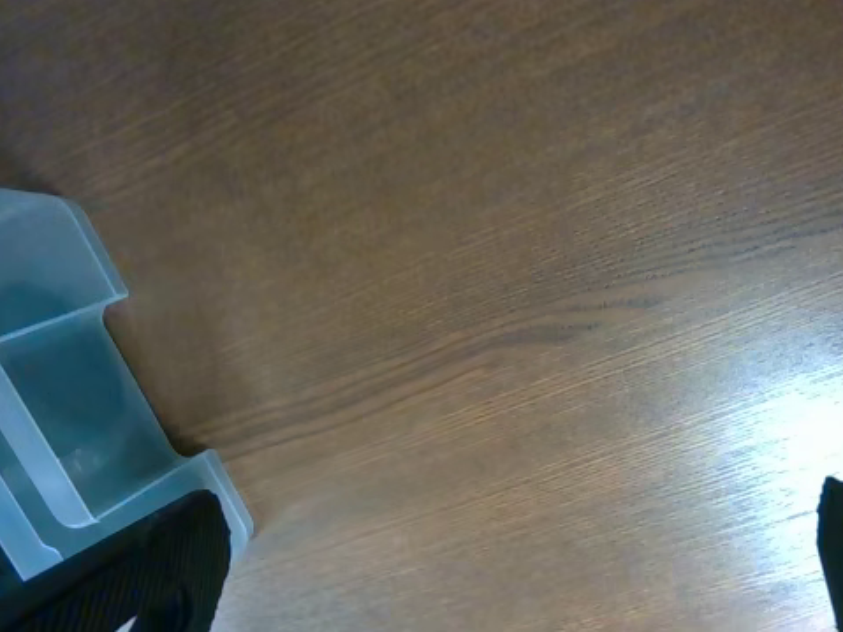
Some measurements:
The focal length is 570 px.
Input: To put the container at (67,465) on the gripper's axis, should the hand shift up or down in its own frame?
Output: Shift down.
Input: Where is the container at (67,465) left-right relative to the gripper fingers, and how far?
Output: 199 mm to the left.
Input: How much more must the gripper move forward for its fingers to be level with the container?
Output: About 134 mm along the axis.
